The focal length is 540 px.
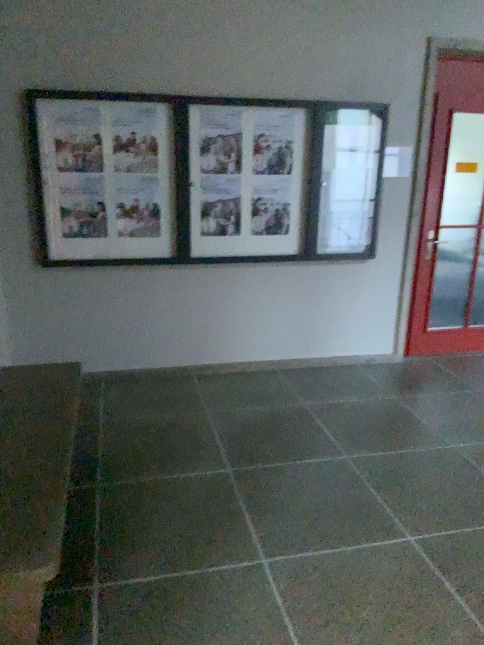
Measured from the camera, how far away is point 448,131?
4.17 metres

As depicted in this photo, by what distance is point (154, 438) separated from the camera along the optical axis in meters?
3.20

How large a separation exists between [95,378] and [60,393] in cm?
131

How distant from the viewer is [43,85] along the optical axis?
3412mm

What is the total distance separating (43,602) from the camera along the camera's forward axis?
1.92 meters

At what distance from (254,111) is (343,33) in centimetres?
81

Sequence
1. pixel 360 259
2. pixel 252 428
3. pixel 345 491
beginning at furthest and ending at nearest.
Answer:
pixel 360 259 → pixel 252 428 → pixel 345 491

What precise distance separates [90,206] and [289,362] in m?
1.93

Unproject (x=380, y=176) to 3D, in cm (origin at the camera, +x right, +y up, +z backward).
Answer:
(106, 106, -411)

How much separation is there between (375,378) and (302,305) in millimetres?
800

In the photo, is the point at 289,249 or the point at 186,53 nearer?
the point at 186,53

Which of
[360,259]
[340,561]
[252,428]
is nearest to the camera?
[340,561]

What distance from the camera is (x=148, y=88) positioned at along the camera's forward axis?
356 cm

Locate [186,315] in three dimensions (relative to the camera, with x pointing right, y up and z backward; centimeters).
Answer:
(-41, 0, -407)

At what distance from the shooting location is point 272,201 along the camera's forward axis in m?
3.97

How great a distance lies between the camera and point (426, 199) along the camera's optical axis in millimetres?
4250

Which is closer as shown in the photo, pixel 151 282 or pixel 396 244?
pixel 151 282

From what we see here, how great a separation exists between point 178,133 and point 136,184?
451 mm

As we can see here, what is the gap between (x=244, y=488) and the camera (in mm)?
2729

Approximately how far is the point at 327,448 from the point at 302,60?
2.61 m

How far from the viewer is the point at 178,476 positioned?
2.82 meters

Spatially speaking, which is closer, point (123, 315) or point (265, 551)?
point (265, 551)

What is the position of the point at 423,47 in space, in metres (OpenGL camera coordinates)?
(1.32, 1.94, -3.90)
